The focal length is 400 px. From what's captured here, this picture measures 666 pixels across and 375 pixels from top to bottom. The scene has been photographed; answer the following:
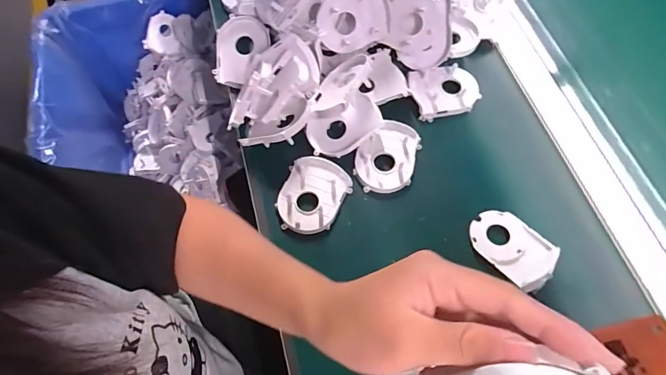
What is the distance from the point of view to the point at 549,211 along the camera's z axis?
1.629 ft

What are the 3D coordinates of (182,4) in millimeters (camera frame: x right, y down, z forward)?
(-297, -359, 776)

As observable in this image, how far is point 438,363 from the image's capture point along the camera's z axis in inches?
7.37

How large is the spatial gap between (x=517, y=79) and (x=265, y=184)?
0.36 m

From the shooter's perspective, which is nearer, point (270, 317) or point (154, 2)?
point (270, 317)

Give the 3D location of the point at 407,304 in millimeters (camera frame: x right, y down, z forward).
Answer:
(36, 57, 196)

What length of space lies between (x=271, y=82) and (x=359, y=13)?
12.4 cm

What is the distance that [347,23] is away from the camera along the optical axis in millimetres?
458

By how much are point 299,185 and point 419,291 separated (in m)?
0.25

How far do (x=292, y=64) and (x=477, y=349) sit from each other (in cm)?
36.2

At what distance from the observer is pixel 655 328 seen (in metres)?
0.32

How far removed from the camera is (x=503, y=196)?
47.4cm

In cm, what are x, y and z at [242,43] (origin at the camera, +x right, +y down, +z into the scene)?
(-11.2, -17.7, 49.0)

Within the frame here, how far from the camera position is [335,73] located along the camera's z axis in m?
0.46

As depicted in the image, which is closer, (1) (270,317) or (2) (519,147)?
(1) (270,317)

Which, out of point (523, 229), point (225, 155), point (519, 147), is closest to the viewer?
point (523, 229)

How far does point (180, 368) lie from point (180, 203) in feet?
0.42

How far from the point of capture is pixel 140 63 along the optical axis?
32.90 inches

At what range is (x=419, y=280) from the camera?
0.20 metres

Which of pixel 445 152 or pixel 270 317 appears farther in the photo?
pixel 445 152

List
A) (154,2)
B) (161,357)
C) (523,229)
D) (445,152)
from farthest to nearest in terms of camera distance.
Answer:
(154,2)
(445,152)
(523,229)
(161,357)

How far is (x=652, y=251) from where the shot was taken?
481 millimetres

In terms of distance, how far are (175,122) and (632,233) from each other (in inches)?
28.82
